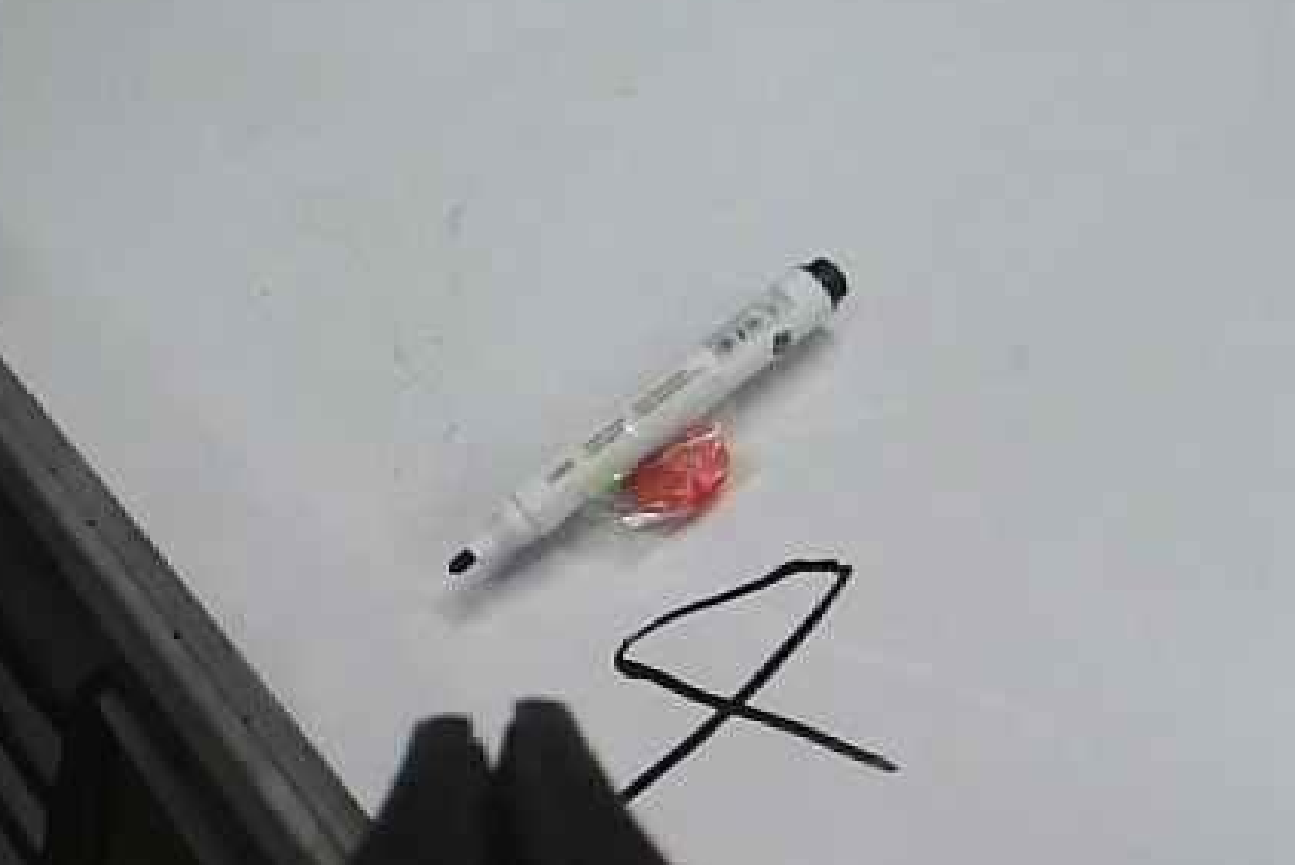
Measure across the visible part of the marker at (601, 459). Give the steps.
True size ≈ 13.4 cm
Endpoints: (458, 573), (839, 272)
Size in the image = √((839 - 458)² + (573 - 272)²) = 486 px
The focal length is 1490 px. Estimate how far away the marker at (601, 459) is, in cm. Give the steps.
Distance = focal length × true size / size in the image = 1490 × 13.4 / 486 = 41.1 cm
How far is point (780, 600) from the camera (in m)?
0.376
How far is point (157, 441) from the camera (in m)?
0.495
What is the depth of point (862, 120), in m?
0.450
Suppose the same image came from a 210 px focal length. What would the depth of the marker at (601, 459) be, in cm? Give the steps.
Distance = focal length × true size / size in the image = 210 × 13.4 / 486 = 5.8 cm
